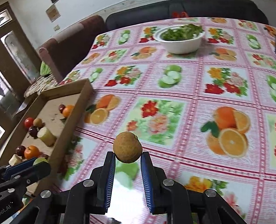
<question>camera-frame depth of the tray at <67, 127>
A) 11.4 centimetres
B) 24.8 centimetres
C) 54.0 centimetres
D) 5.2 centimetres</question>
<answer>B)</answer>
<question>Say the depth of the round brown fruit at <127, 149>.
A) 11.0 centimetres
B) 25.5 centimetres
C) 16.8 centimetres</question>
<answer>A)</answer>
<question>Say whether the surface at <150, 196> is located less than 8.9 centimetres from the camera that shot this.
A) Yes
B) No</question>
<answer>A)</answer>
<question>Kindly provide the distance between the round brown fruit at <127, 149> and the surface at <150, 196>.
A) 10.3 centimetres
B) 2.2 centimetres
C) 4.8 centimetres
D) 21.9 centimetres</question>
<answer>C)</answer>
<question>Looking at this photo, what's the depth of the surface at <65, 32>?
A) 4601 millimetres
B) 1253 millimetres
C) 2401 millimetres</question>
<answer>B)</answer>
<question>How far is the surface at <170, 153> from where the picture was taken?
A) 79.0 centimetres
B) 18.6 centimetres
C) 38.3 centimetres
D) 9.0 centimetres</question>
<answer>B)</answer>
